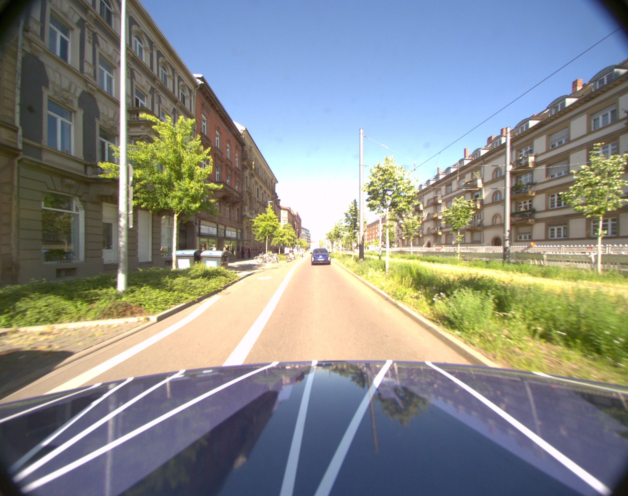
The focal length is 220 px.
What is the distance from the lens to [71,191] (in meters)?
9.98

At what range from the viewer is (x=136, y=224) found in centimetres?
1330

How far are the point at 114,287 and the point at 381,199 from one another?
10014mm

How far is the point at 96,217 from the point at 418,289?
15.5 meters

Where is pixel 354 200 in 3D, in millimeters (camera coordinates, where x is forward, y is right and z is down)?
(20001, 3531, -4496)

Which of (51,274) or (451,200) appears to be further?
(451,200)

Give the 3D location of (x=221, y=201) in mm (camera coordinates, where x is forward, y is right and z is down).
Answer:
(25296, -10759, -5560)

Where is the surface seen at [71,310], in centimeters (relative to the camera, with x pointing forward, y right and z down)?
(489, -540, 134)

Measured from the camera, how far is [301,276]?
43.5 ft

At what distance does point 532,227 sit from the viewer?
995 inches

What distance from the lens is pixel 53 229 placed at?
13198 millimetres

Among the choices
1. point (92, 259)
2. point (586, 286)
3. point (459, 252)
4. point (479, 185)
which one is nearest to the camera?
point (586, 286)

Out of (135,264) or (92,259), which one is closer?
(92,259)

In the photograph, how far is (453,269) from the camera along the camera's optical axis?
1641 centimetres

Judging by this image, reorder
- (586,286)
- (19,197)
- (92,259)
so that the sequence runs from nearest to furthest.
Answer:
(19,197) < (586,286) < (92,259)

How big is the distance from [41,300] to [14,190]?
20.9 feet

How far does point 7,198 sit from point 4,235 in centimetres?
134

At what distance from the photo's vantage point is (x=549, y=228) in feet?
77.4

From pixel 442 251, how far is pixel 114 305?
102ft

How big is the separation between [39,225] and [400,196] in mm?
15113

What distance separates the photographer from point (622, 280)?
31.8 ft

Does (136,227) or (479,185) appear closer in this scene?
(136,227)

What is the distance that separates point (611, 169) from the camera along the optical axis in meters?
9.73
